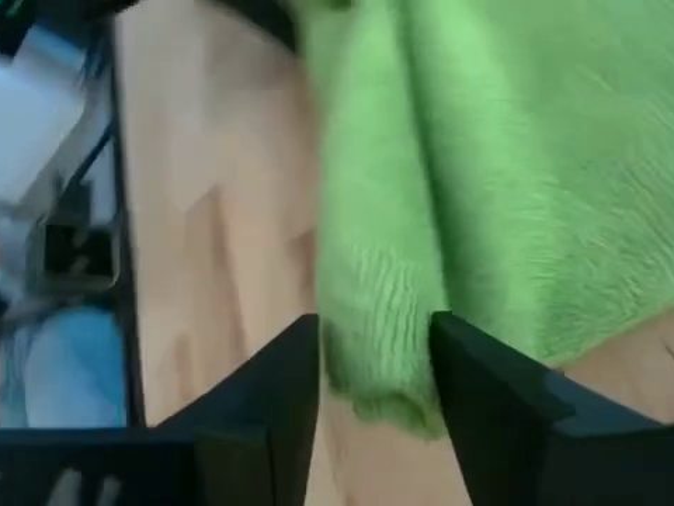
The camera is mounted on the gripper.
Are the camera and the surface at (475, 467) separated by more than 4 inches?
no

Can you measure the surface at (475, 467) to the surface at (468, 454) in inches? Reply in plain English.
Measured in 3D, the distance from the surface at (475, 467) to the surface at (468, 454) is 0.1 inches.

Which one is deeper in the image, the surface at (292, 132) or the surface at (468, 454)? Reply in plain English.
Of the surface at (468, 454) and the surface at (292, 132), the one with the larger depth is the surface at (292, 132).

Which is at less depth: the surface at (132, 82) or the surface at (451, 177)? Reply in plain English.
Between the surface at (132, 82) and the surface at (451, 177), the lens is nearest to the surface at (451, 177).

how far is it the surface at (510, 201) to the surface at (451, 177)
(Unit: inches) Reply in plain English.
A string stretched from the surface at (510, 201) to the surface at (451, 177) would measure 0.7 inches.

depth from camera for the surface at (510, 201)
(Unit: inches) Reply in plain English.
The surface at (510, 201) sits 5.1 inches from the camera.

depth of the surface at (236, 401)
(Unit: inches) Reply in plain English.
Along the camera's viewing axis, the surface at (236, 401) is 2.5 inches out.

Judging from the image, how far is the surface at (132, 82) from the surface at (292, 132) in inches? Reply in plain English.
A straight line from the surface at (132, 82) to the surface at (292, 132) would be 7.5 inches long.

